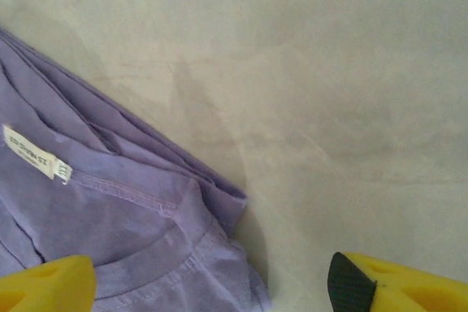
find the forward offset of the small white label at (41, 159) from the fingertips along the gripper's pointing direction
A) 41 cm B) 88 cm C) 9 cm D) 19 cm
C)
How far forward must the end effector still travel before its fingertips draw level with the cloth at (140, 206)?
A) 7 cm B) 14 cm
A)
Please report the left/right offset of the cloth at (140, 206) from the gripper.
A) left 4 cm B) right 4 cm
A)
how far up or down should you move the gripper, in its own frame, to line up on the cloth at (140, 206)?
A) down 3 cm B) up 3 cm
A)
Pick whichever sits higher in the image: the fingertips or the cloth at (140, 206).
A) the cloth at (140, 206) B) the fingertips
A)
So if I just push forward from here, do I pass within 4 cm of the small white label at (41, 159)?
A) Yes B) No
B)
